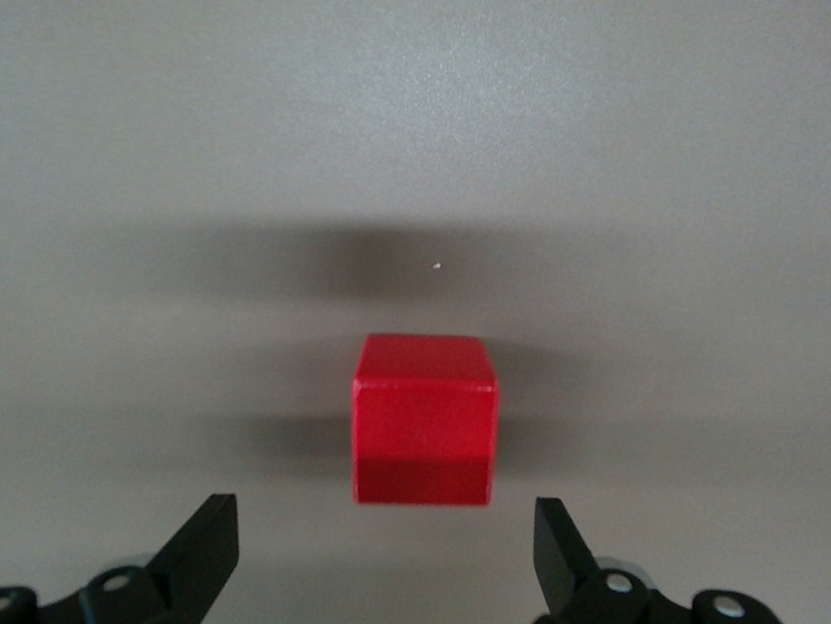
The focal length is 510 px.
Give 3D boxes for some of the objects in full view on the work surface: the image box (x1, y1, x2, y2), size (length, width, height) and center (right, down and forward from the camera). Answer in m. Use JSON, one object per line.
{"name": "red cube", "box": [352, 334, 499, 504], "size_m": [0.049, 0.049, 0.047], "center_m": [0.002, 0.037, 0.194]}

